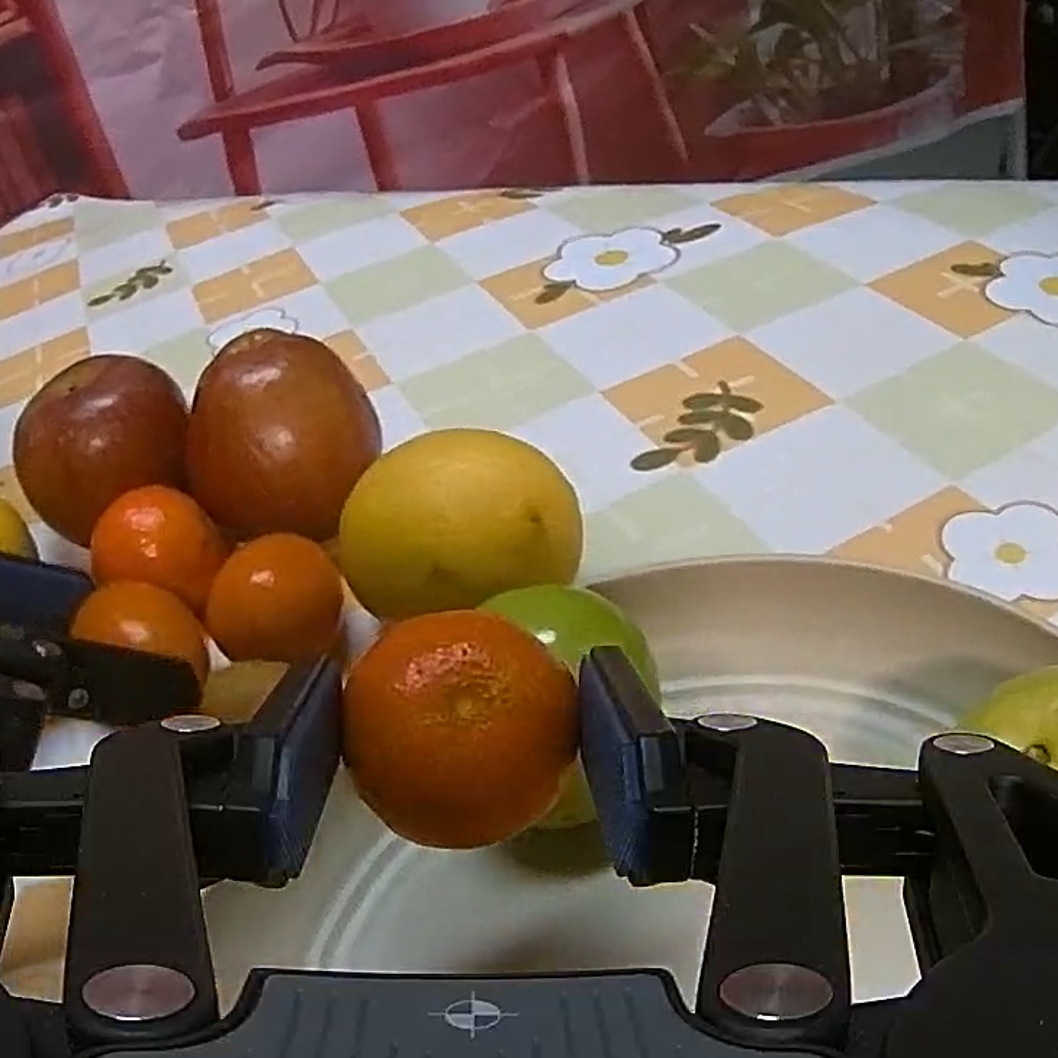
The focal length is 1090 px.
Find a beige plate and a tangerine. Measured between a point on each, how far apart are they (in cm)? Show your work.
Beige plate: at (859, 653), depth: about 22.4 cm
Tangerine: at (456, 713), depth: about 13.5 cm
Gap across the image: about 9.0 cm
Depth gap = 22.4 - 13.5 = 8.9 cm
Total distance = sqrt(gap across the image^2 + depth gap^2) = sqrt(9.0^2 + 8.9^2) = 12.7 cm
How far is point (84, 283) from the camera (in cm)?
57.4
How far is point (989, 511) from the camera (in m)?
0.27
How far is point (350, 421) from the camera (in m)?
0.32
